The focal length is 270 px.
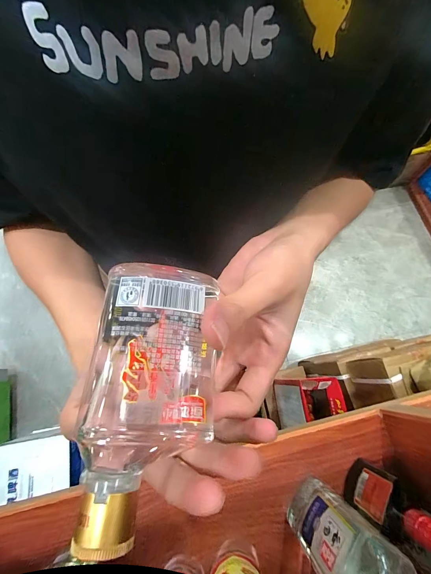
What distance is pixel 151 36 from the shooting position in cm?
13.0

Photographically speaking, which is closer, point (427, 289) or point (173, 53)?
point (173, 53)

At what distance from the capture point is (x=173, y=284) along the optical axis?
0.496ft

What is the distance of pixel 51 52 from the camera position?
5.34 inches

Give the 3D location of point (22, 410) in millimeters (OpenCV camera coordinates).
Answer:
(-924, 590, 1291)

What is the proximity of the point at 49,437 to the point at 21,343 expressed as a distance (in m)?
0.934

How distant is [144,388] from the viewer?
126mm

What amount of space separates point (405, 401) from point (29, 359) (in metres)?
1.620

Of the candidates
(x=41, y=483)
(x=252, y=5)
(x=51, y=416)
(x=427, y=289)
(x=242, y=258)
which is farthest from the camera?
(x=427, y=289)

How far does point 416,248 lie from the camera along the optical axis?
1.725m

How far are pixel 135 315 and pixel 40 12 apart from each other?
0.493 ft

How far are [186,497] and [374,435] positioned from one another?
40.3 cm

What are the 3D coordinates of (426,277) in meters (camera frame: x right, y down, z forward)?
(1.297, -0.057, 1.658)

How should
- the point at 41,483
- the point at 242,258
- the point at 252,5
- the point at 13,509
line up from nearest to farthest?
the point at 252,5 < the point at 242,258 < the point at 13,509 < the point at 41,483

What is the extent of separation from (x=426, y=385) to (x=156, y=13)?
2.946 ft

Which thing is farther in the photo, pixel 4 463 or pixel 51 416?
pixel 51 416

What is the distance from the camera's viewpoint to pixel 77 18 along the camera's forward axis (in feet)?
0.415

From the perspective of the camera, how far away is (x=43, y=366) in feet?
4.554

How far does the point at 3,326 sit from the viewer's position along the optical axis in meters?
1.451

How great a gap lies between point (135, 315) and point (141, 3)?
14.5 cm

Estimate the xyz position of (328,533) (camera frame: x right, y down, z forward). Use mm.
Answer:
(120, 261, 286)

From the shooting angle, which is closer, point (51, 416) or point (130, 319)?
point (130, 319)

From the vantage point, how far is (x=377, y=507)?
32.3 centimetres
